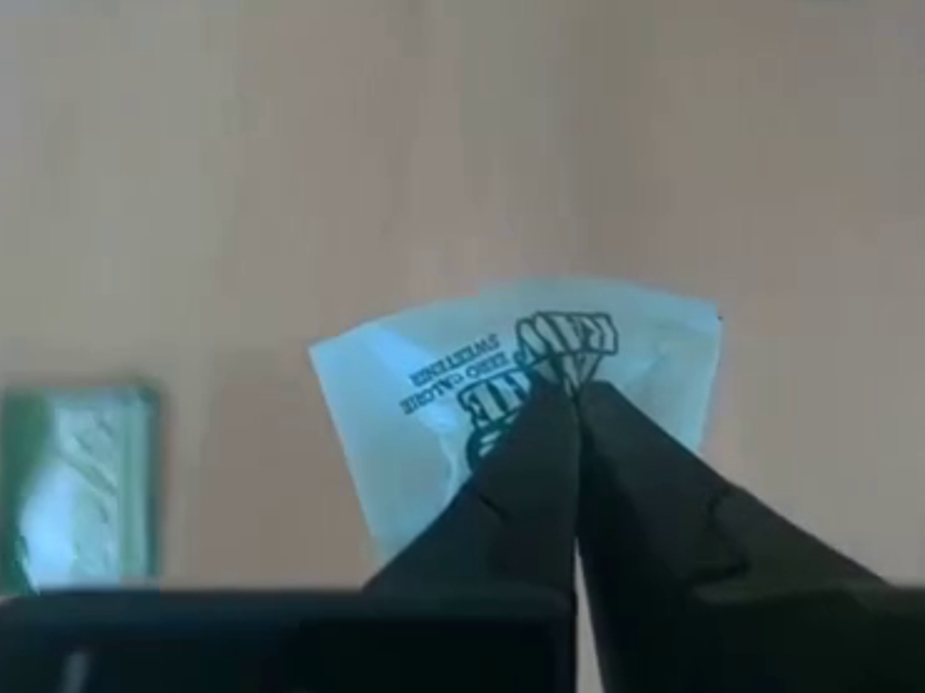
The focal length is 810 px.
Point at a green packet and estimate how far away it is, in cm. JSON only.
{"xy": [76, 432], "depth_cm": 20.2}
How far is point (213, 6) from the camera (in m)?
0.234
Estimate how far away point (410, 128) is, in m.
0.230
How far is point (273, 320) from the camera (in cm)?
21.4
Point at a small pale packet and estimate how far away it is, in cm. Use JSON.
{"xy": [432, 370], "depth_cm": 11.7}
